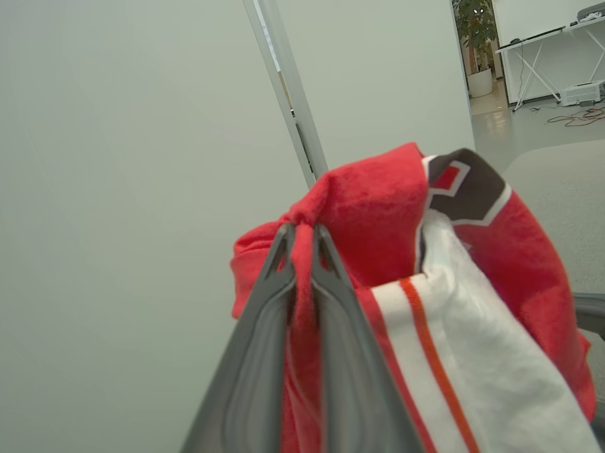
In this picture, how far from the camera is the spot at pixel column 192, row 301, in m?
The spot at pixel column 192, row 301 has a depth from the camera of 0.573 metres.
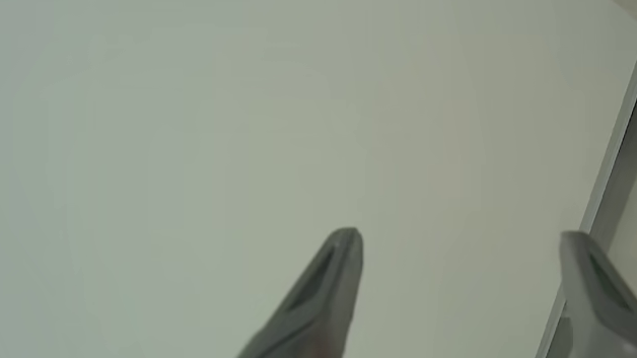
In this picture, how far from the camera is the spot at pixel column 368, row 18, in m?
The spot at pixel column 368, row 18 has a depth from the camera of 0.620 metres.
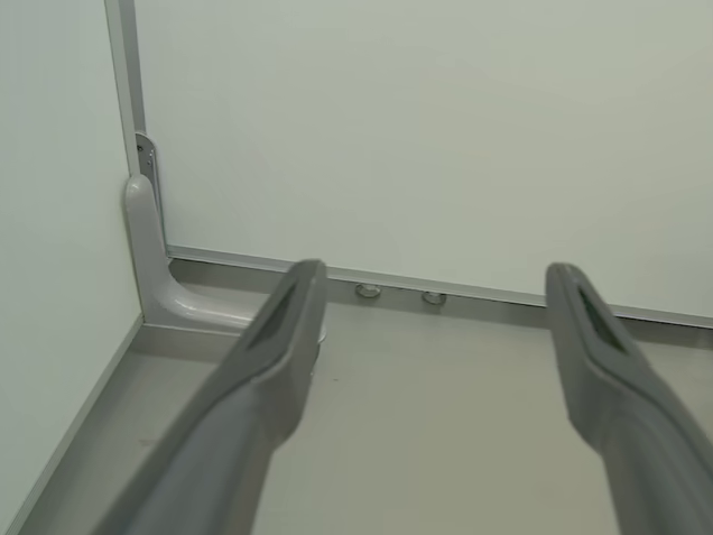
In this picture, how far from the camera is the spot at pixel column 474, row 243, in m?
The spot at pixel column 474, row 243 has a depth from the camera of 0.731 metres.
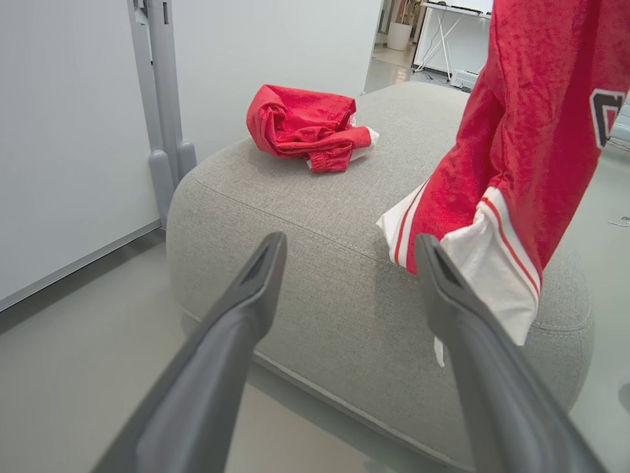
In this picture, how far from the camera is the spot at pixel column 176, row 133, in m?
The spot at pixel column 176, row 133 has a depth from the camera of 0.696 metres.
